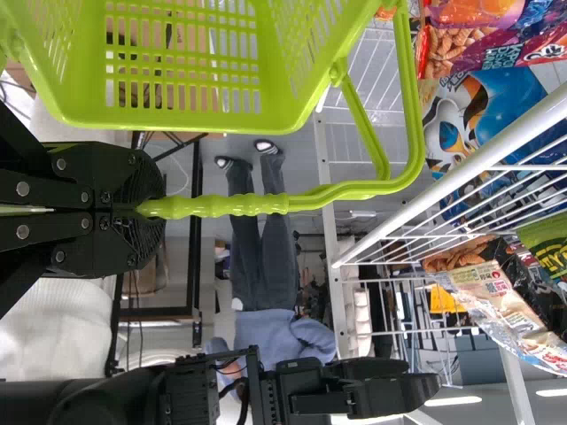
**Question:** Where along the depth axis is the spot at pixel column 288, row 319, counting from the camera? In mm, please.
**Answer:** 1544

**Question:** Where along the depth axis is the basket at column 178, row 116, counting from the camera? In mm, please.
**Answer:** 297

**Question:** Where along the depth axis is the spot at pixel column 276, row 69, counting from the camera? In mm, please.
**Answer:** 322

**Question:** Where along the depth axis is the spot at pixel column 253, row 124, counting from the camera? In mm, please.
**Answer:** 324

